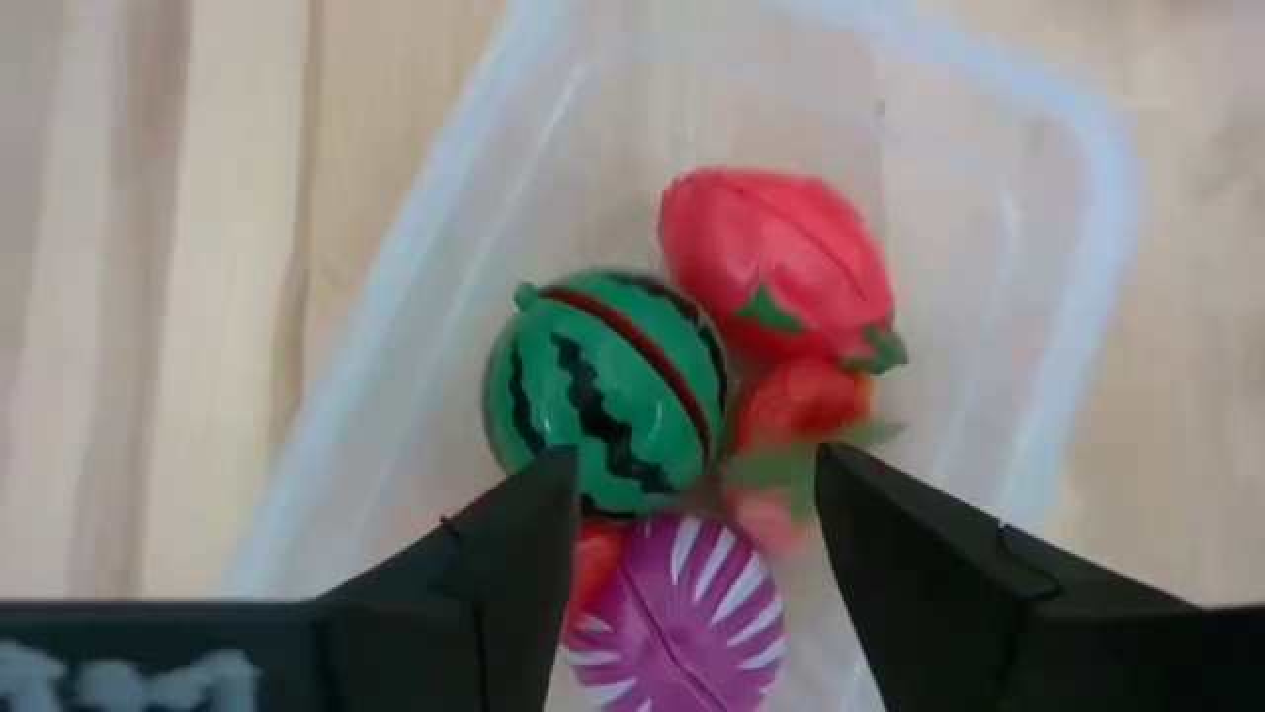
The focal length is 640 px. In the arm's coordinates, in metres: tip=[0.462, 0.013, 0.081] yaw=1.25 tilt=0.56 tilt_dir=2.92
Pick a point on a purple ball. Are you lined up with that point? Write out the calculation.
Purple ball: at (682, 602)
Going straight down, the gripper lands at: (691, 473)
Gap right in the image ≈ -0.003 m
Gap up in the image ≈ -0.029 m
Image right, in the arm's axes = (cos(yaw), sin(yaw)) = (cos(1.25), sin(1.25)) = (0.315, 0.949)
Image up, in the arm's axes = (-sin(yaw), cos(yaw)) = (-0.949, 0.315)
Move = gap right * image right + gap up * image up = -0.003 * (0.315, 0.949) + (-0.029) * (-0.949, 0.315) = (0.027, -0.012) m
Goal = tip + move = (0.462, 0.013) + (0.027, -0.012) = (0.489, 0.001) m
Distance to move = sqrt(0.027^2 + (-0.012)^2) = 0.030 m
Lined up (within 0.02 m)? 0.030 >= 0.02, so no
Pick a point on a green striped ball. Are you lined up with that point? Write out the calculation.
Green striped ball: at (603, 386)
Going straight down, the gripper lands at: (691, 473)
Gap right in the image ≈ -0.018 m
Gap up in the image ≈ 0.017 m
Image right, in the arm's axes = (cos(yaw), sin(yaw)) = (cos(1.25), sin(1.25)) = (0.315, 0.949)
Image up, in the arm's axes = (-sin(yaw), cos(yaw)) = (-0.949, 0.315)
Move = gap right * image right + gap up * image up = -0.018 * (0.315, 0.949) + 0.017 * (-0.949, 0.315) = (-0.022, -0.012) m
Goal = tip + move = (0.462, 0.013) + (-0.022, -0.012) = (0.440, 0.001) m
Distance to move = sqrt((-0.022)^2 + (-0.012)^2) = 0.025 m
Lined up (within 0.02 m)? 0.025 >= 0.02, so no
